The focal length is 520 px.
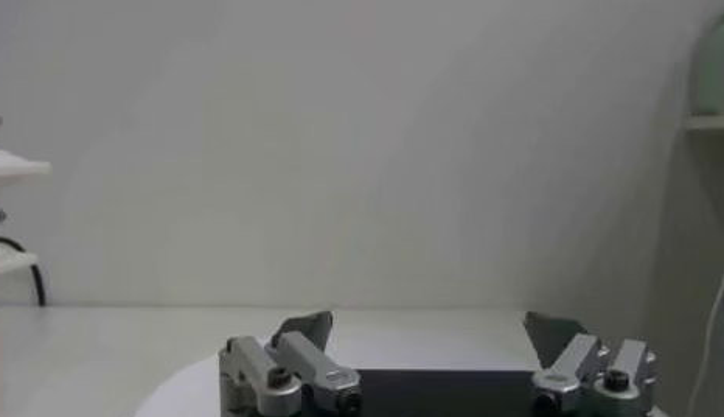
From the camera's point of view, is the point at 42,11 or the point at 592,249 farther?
the point at 592,249

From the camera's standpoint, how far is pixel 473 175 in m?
0.664

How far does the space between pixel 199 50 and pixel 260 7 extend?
0.088 m

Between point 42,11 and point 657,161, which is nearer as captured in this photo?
point 42,11

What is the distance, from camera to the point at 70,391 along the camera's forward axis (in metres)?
0.432

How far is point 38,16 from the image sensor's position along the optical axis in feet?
2.014

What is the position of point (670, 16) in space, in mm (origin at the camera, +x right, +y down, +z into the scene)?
(420, -261, 662)

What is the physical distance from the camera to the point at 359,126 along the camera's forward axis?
64.6cm

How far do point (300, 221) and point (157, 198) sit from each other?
17.1 cm

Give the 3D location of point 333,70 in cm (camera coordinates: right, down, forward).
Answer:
(-3.4, -16.9, 63.6)

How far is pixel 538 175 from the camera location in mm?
671

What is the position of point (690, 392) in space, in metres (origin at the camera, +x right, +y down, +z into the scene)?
(0.489, 0.274, 0.724)

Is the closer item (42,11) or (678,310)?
(42,11)

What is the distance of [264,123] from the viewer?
0.638 metres

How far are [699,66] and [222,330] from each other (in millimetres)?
705

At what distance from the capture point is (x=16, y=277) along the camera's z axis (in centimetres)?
63.7

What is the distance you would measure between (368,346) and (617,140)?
17.60 inches

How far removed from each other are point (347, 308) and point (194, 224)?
0.214 meters

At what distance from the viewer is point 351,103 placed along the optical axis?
0.642m

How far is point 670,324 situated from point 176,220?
69.1cm

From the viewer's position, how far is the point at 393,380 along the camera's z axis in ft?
0.529
